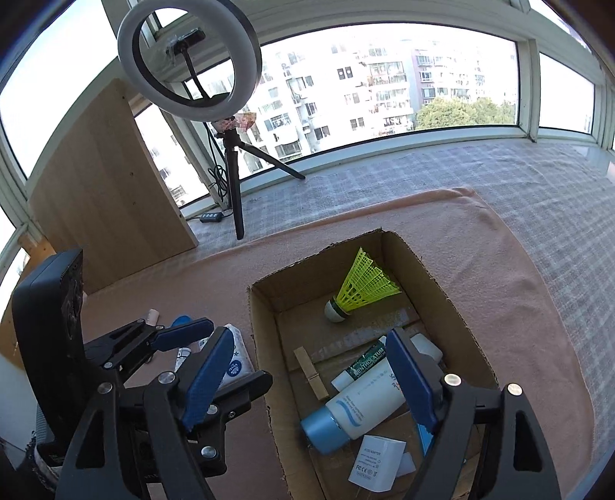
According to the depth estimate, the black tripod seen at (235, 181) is 39 cm from the camera.
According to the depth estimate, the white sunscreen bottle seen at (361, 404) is 17 cm from the camera.
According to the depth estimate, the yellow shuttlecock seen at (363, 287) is 23 cm from the camera.
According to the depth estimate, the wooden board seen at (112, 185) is 35 cm from the camera.
